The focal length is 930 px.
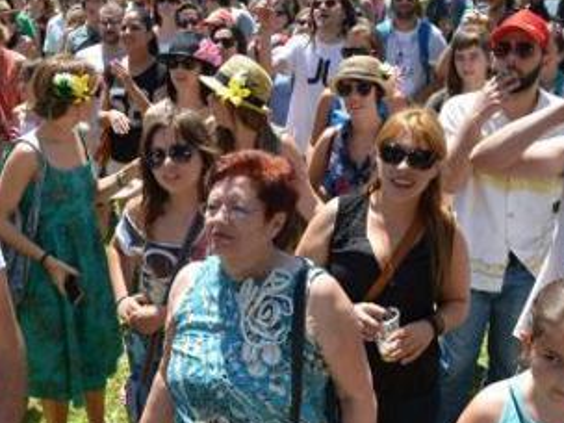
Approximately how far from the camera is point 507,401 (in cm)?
248

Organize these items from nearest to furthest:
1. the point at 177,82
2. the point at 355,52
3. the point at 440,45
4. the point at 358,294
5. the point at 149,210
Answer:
1. the point at 358,294
2. the point at 149,210
3. the point at 177,82
4. the point at 355,52
5. the point at 440,45

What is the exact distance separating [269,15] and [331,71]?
7.30ft

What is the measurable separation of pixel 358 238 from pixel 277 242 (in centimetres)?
43

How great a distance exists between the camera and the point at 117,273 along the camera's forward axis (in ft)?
13.0

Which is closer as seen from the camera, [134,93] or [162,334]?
[162,334]

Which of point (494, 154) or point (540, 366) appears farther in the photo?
point (494, 154)

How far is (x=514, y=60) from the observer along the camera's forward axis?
4.08 metres

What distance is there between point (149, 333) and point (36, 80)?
4.58ft

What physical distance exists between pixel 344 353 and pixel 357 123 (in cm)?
220

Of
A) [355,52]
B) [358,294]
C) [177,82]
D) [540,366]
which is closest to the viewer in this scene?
[540,366]

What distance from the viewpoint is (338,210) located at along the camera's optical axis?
336cm

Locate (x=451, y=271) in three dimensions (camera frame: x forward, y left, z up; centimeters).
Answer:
(331, -61, -22)

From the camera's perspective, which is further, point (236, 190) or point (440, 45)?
point (440, 45)

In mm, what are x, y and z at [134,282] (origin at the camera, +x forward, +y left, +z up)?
(4139, 652, -320)

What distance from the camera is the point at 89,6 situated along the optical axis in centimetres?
1082

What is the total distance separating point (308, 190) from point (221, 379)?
1.48 metres

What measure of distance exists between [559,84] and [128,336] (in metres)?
3.64

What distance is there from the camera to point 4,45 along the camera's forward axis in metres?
7.55

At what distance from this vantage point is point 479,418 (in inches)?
97.9

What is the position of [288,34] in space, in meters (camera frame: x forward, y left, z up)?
(11.26, -0.08, 2.10)

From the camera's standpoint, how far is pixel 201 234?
3.60m

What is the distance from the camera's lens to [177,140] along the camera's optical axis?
12.3 feet
